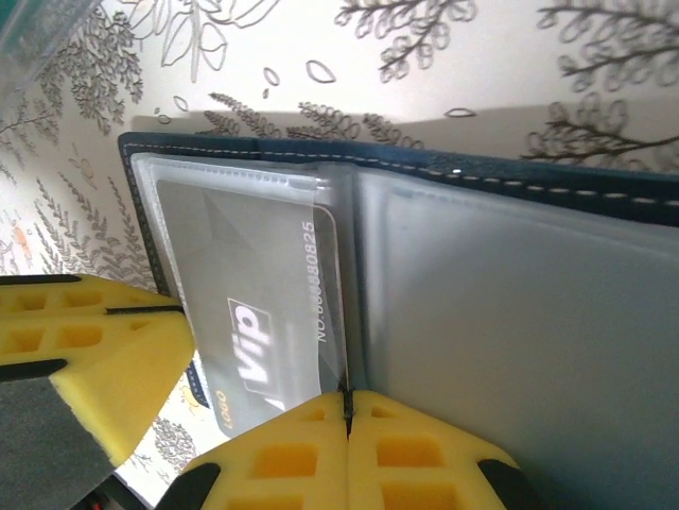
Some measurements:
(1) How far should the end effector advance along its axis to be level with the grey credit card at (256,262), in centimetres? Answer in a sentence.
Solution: Moving straight along its axis, the tool tip reaches the level of the grey credit card at (256,262) after 1.4 cm.
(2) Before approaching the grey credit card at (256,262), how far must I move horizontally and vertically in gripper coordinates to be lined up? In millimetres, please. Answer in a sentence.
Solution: The sideways and vertical offset from the gripper's axis to the grey credit card at (256,262) is 20 mm left and 31 mm up.
